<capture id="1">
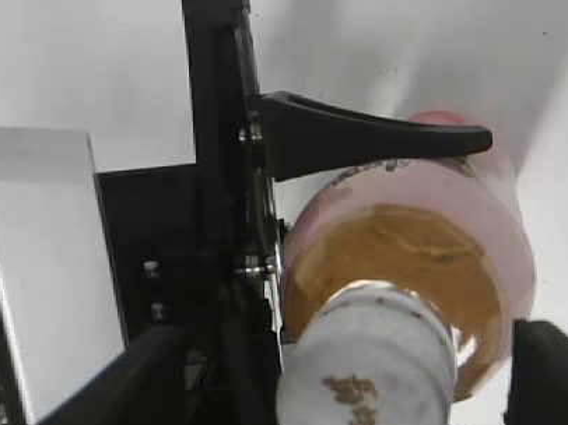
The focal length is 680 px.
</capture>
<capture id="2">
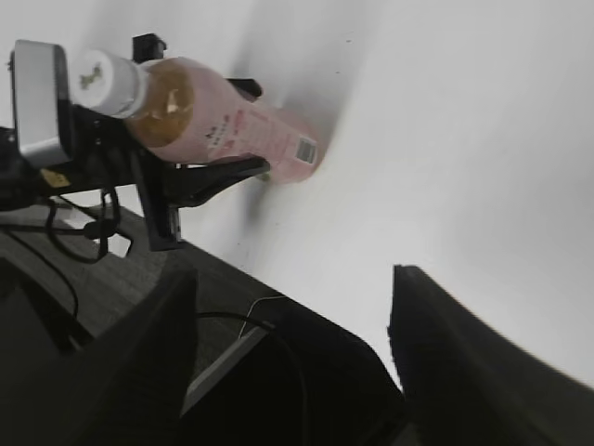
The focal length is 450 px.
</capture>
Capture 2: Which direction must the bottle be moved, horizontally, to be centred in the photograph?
Right
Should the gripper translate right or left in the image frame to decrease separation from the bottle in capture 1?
Right
